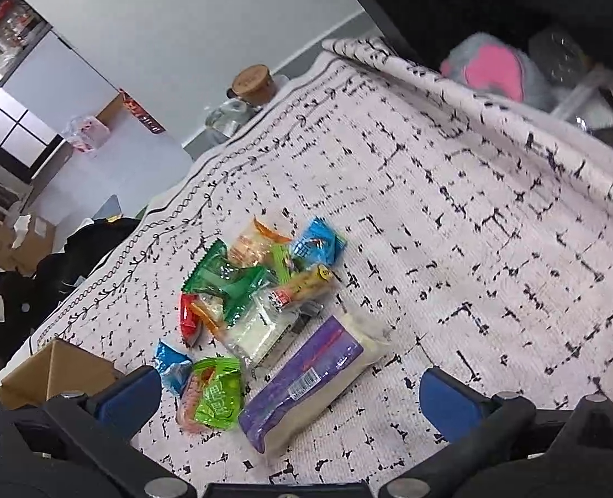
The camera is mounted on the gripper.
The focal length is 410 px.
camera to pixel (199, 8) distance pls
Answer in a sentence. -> The distance from the camera to pixel (199, 8) is 1.093 m.
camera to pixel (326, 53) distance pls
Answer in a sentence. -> The distance from the camera to pixel (326, 53) is 0.464 m.
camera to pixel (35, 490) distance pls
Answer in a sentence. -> The distance from the camera to pixel (35, 490) is 0.044 m.
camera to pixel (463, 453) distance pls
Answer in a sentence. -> The distance from the camera to pixel (463, 453) is 0.065 m.
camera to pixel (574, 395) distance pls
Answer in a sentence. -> The distance from the camera to pixel (574, 395) is 0.177 m.
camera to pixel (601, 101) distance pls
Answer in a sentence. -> The distance from the camera to pixel (601, 101) is 0.261 m.
